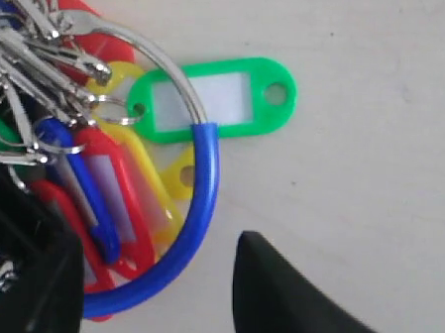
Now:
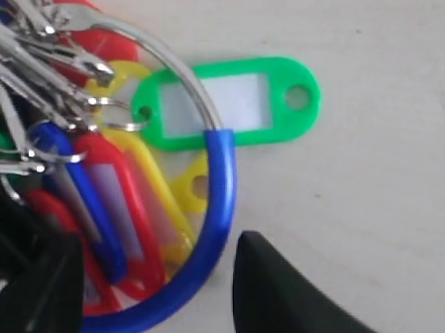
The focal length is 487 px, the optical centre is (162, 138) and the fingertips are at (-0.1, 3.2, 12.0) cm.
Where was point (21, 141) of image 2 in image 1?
[27, 135]
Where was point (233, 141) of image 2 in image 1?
[217, 134]
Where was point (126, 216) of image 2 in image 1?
[120, 203]
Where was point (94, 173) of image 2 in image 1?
[92, 164]
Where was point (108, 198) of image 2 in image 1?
[104, 186]
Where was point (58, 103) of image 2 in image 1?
[61, 100]
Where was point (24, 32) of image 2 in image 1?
[32, 36]
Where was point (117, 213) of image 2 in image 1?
[112, 200]
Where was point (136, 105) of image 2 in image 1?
[131, 102]
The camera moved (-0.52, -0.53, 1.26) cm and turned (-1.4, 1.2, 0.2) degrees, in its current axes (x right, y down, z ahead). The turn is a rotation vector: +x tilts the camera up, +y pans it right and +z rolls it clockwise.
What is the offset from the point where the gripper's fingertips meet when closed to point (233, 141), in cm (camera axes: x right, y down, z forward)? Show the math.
In image 1: (217, 134)
Lens distortion: small
Corrected for the turn = (217, 134) rotated by (1.4, -1.2, -0.2) degrees = (207, 122)
Disparity in x = 207 - 233 = -26 px
Pixels from centre = 207 - 162 = 45 px
Depth = (focal length × move right - pixels from centre × move ahead) / disparity = (487 × (-0.52) - 45 × 1.26) / (-26) = (-253.24 - 56.7) / (-26) = -309.94 / (-26) = 11.9 cm
Right of the camera = (x - centre x) × depth / focal length = (233 - 162) × 11.9 / 487 = 1.7 cm
Down from the camera = (y - centre y) × depth / focal length = (141 - 138) × 11.9 / 487 = 0.1 cm
From the fingertips = (right, down, depth) - fingertips = (1.7, 0.1, 11.9) - (-0.1, 3.2, 12.0) = (1.8, -3.1, -0.1) cm
Would the fingertips close on that exact spot? no
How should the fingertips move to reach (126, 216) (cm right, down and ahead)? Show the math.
In image 1: (120, 203)
Lens distortion: small
Corrected for the turn = (120, 203) rotated by (1.4, -1.2, -0.2) degrees = (110, 191)
Disparity in y = 191 - 216 = -25 px
Pixels from centre = 191 - 138 = 53 px
Depth = (focal length × move down - pixels from centre × move ahead) / disparity = (487 × (-0.53) - 53 × 1.26) / (-25) = (-258.11 - 66.78) / (-25) = -324.89 / (-25) = 13.0 cm
Right of the camera = (x - centre x) × depth / focal length = (126 - 162) × 13.0 / 487 = -1.0 cm
Down from the camera = (y - centre y) × depth / focal length = (216 - 138) × 13.0 / 487 = 2.1 cm
From the fingertips = (right, down, depth) - fingertips = (-1.0, 2.1, 13.0) - (-0.1, 3.2, 12.0) = (-0.9, -1.1, 1.0) cm
Would the fingertips close on that exact spot? maybe
